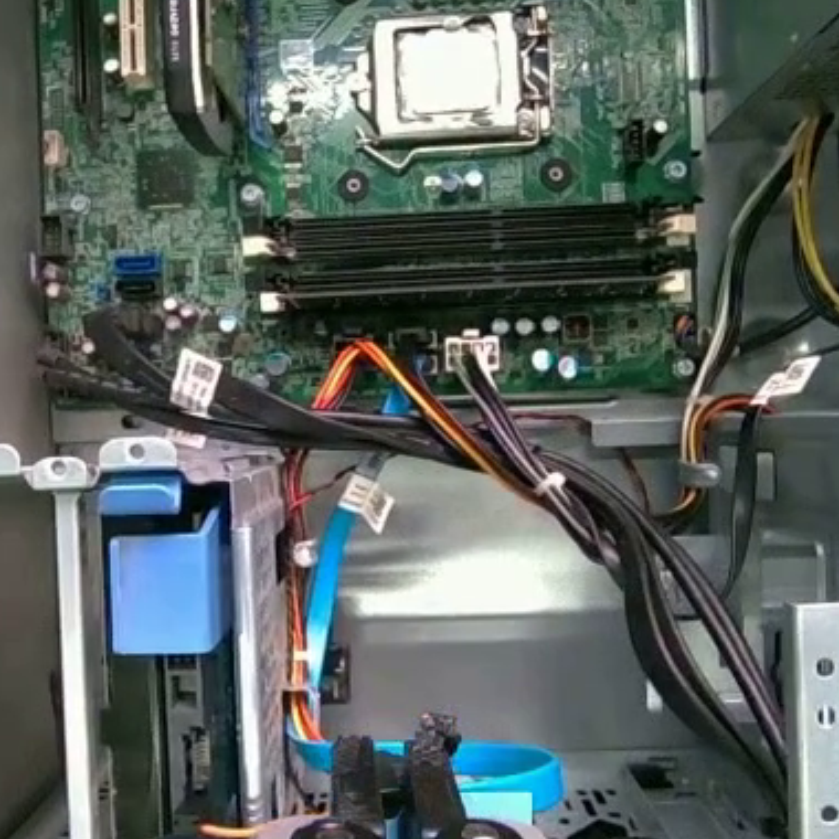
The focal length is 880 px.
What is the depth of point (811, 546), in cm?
26.5
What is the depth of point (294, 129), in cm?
33.1
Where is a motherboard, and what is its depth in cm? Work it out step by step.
Pixel: (389, 118)
Edge pixels: (43, 145), (692, 145)
Apparent size = 692 − 43 = 649 px
Actual size ≈ 24.3 cm
Distance from the camera = focal length × actual size / apparent size = 880 × 24.3 / 649 = 32.9 cm
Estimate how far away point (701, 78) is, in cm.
32.7
